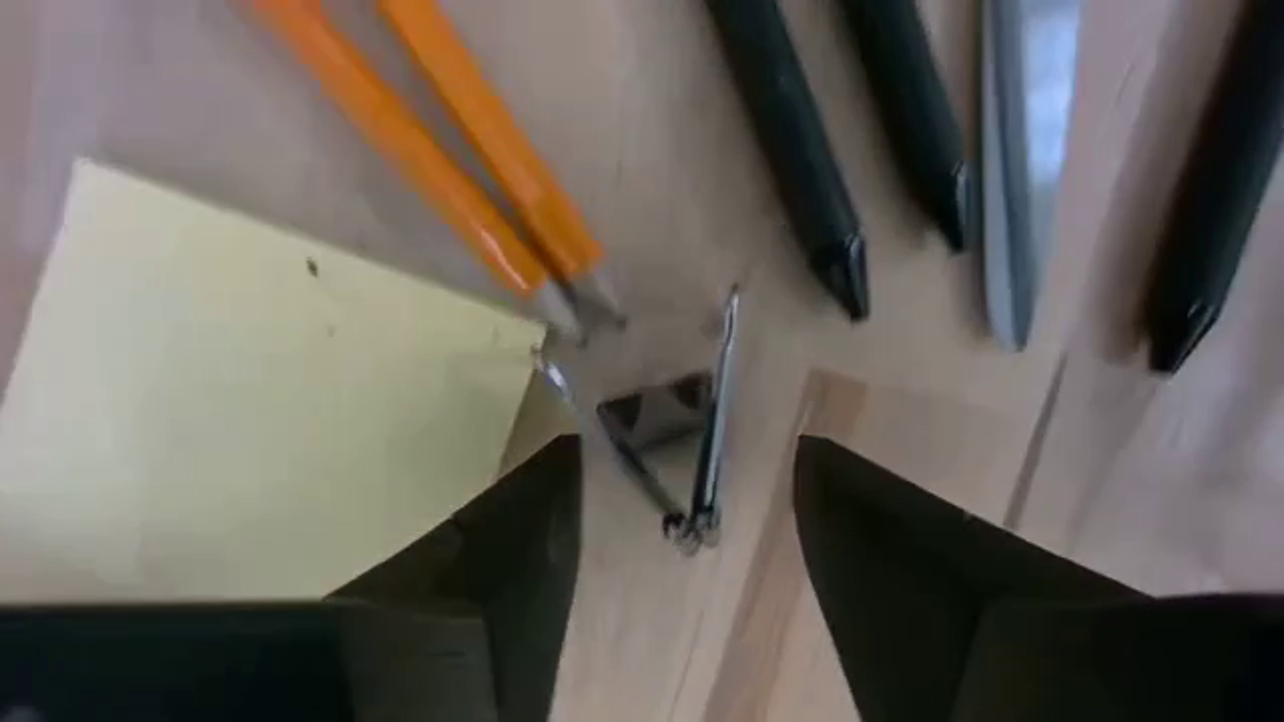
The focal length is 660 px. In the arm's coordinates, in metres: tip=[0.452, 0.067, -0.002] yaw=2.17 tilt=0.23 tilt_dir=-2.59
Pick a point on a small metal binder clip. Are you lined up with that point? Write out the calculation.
Small metal binder clip: at (673, 452)
Where the gripper would land: (701, 463)
Offset right in the picture: about -0.006 m
Offset up in the picture: about 0.003 m
Picture right, in the arm's axes = (cos(yaw), sin(yaw)) = (cos(2.17), sin(2.17)) = (-0.564, 0.826)
Picture up, in the arm's axes = (-sin(yaw), cos(yaw)) = (-0.826, -0.564)
Move = offset right * picture right + offset up * picture up = -0.006 * (-0.564, 0.826) + 0.003 * (-0.826, -0.564) = (0.001, -0.007) m
Target = tip + move = (0.452, 0.067) + (0.001, -0.007) = (0.453, 0.060) m
Distance to move = sqrt(0.001^2 + (-0.007)^2) = 0.007 m
Lined up (within 0.02 m)? 0.007 < 0.02, so yes
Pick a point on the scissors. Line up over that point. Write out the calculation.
Scissors: at (1012, 171)
Where the gripper would land: (701, 463)
Offset right in the picture: about 0.050 m
Offset up in the picture: about 0.050 m
Picture right, in the arm's axes = (cos(yaw), sin(yaw)) = (cos(2.17), sin(2.17)) = (-0.564, 0.826)
Picture up, in the arm's axes = (-sin(yaw), cos(yaw)) = (-0.826, -0.564)
Move = offset right * picture right + offset up * picture up = 0.050 * (-0.564, 0.826) + 0.050 * (-0.826, -0.564) = (-0.070, 0.013) m
Target = tip + move = (0.452, 0.067) + (-0.070, 0.013) = (0.382, 0.080) m
Distance to move = sqrt((-0.070)^2 + 0.013^2) = 0.071 m
Lined up already (within 0.02 m)? 0.071 >= 0.02, so no
